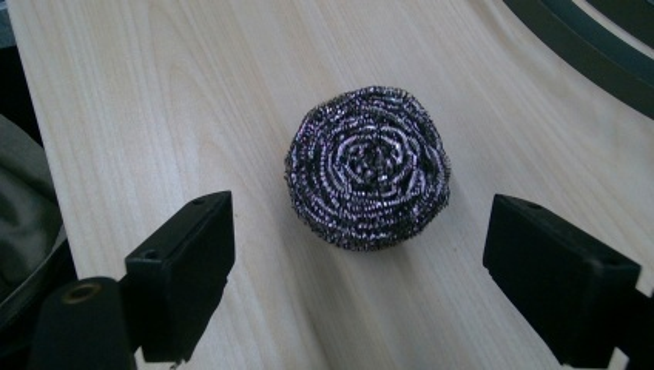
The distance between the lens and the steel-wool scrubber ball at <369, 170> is 4 in.
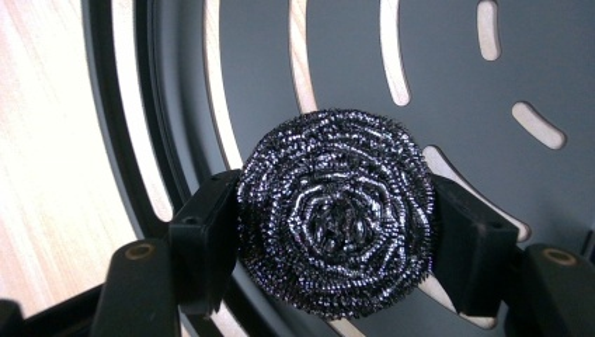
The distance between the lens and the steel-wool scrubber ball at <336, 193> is 3 in.
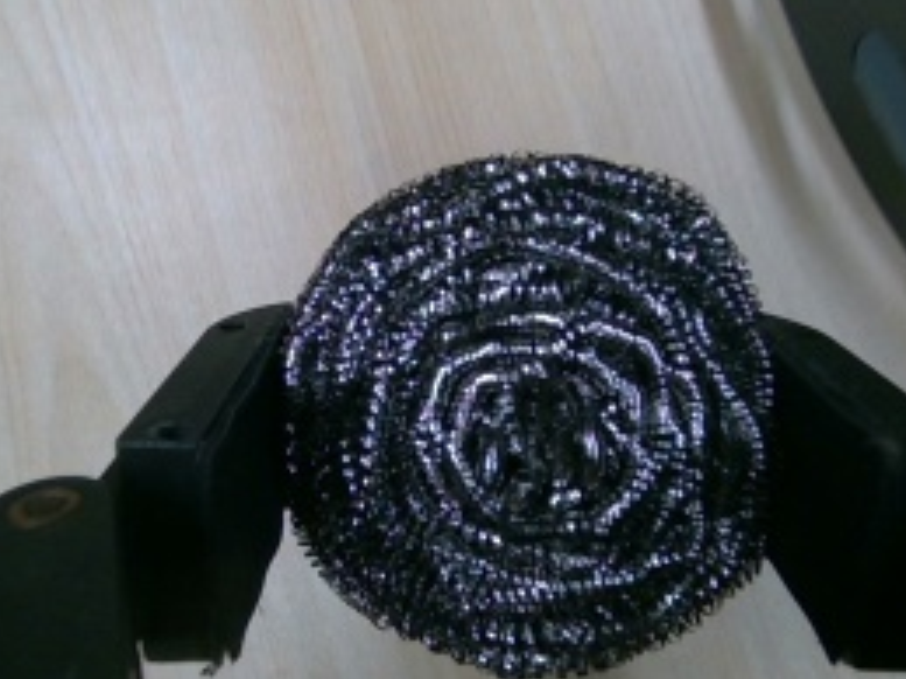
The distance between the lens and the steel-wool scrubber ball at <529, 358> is 3 in.
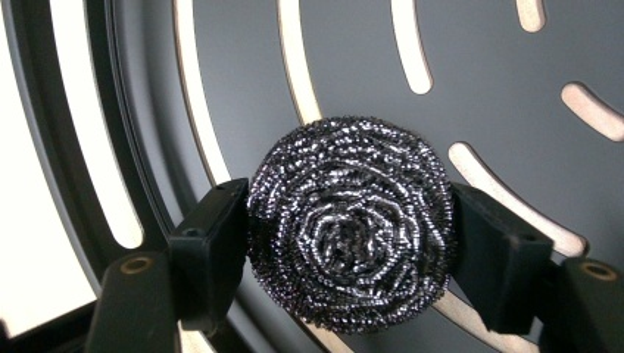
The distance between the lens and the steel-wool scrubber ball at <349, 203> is 3 in.
